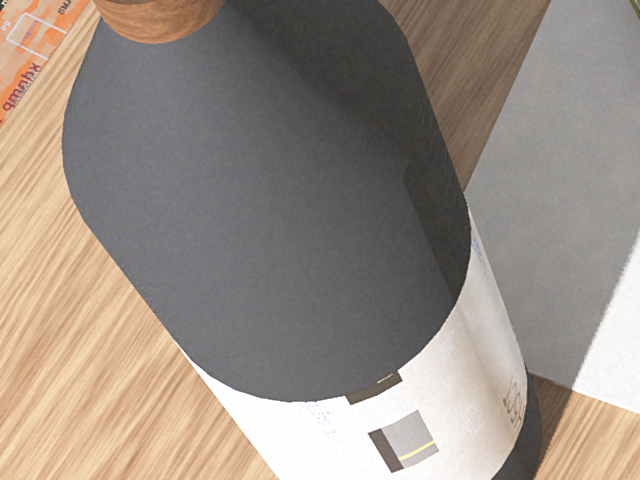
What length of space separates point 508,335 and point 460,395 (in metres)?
0.041

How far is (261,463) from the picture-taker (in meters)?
0.715

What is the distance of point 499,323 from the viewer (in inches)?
23.78

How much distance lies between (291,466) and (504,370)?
0.069 meters

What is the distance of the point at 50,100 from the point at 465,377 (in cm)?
27.0

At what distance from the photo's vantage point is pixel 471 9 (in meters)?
0.770

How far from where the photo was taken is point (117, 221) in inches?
18.98

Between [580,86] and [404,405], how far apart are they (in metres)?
0.215

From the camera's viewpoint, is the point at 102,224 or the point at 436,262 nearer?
the point at 102,224

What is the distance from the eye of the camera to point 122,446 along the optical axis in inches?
28.68

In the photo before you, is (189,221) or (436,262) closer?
(189,221)

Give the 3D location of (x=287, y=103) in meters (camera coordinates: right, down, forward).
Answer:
(-0.007, -0.030, 0.457)

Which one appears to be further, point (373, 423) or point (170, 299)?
point (373, 423)

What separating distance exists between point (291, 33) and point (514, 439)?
0.760ft

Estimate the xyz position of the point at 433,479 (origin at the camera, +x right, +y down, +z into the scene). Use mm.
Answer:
(34, 71, 621)

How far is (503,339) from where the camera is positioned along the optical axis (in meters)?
0.611

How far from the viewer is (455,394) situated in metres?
0.584

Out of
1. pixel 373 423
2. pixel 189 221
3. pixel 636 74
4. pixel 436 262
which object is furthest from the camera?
pixel 636 74

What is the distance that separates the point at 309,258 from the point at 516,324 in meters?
0.247

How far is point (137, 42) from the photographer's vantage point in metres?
0.438

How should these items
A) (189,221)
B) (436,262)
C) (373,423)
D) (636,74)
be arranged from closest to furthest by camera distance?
(189,221), (436,262), (373,423), (636,74)

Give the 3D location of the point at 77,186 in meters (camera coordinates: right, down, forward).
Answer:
(-0.057, -0.013, 0.493)

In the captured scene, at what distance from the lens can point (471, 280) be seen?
0.560 metres
